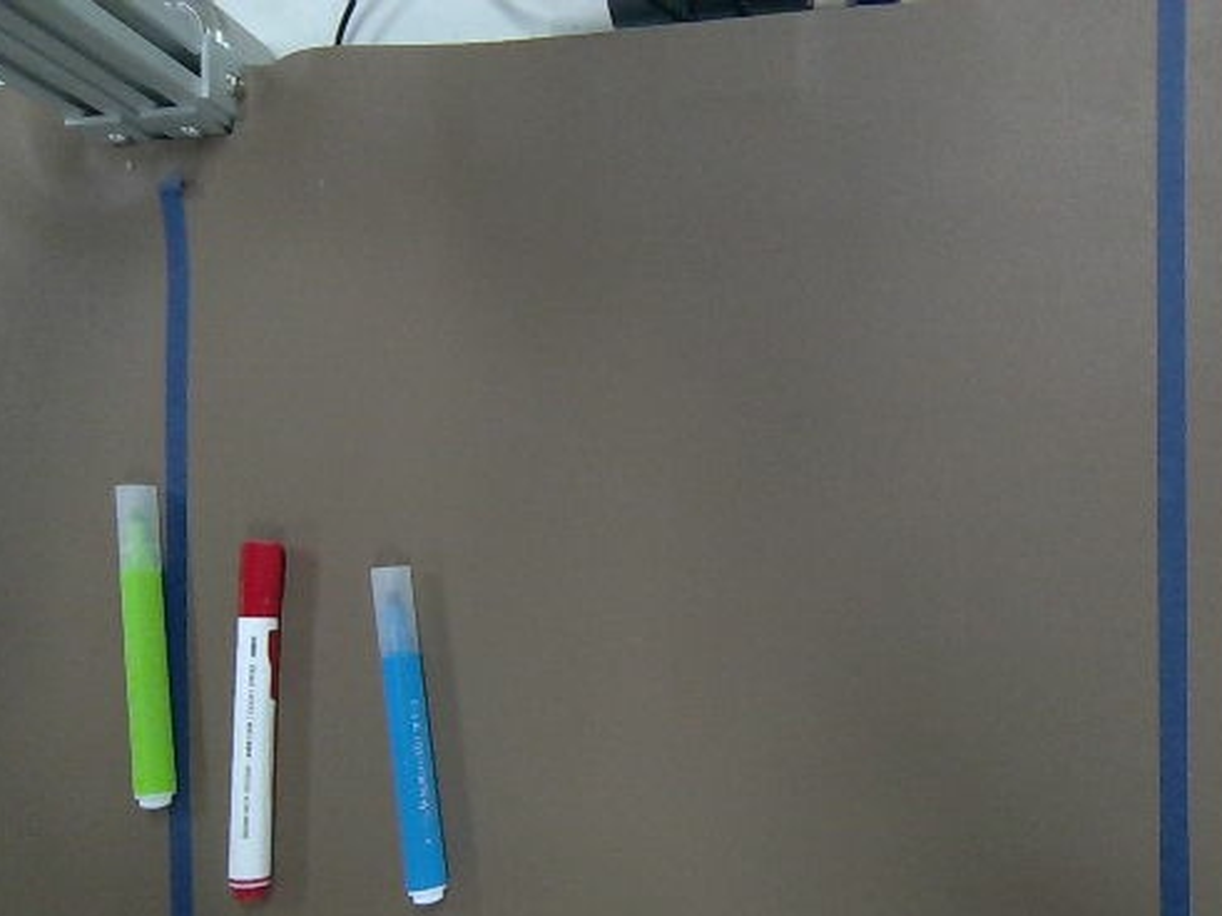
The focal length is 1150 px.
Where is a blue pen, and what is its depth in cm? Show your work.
Location: (391, 583)
Edge pixels: (390, 569), (429, 903)
Apparent size = √((429 - 390)² + (903 - 569)²) = 336 px
Physical size ≈ 13.2 cm
Depth = focal length × physical size / apparent size = 1150 × 13.2 / 336 = 45.2 cm
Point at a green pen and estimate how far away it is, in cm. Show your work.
Location: (153, 777)
Edge pixels: (134, 485), (156, 808)
Apparent size = √((156 - 134)² + (808 - 485)²) = 324 px
Physical size ≈ 13.3 cm
Depth = focal length × physical size / apparent size = 1150 × 13.3 / 324 = 47.2 cm
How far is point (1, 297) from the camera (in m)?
0.495
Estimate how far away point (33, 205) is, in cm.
49.3
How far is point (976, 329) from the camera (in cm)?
43.2
